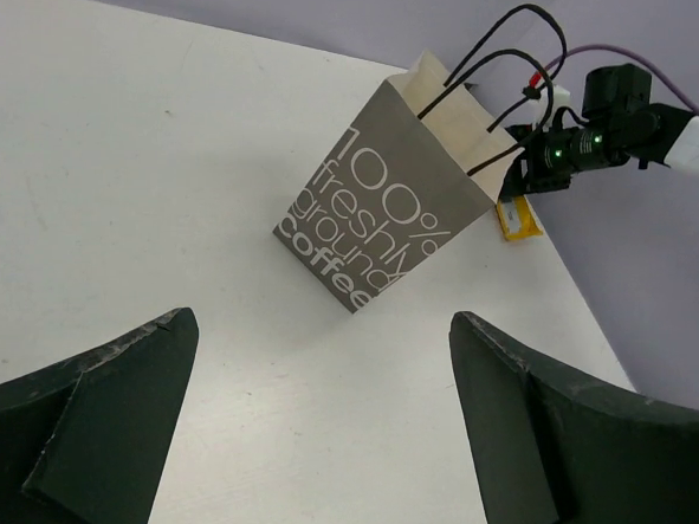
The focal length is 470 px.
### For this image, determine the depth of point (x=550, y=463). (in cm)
8.1

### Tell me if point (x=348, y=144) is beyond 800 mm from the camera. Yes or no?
no

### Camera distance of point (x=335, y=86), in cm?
70.8

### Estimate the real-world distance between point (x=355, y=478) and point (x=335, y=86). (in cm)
54.6

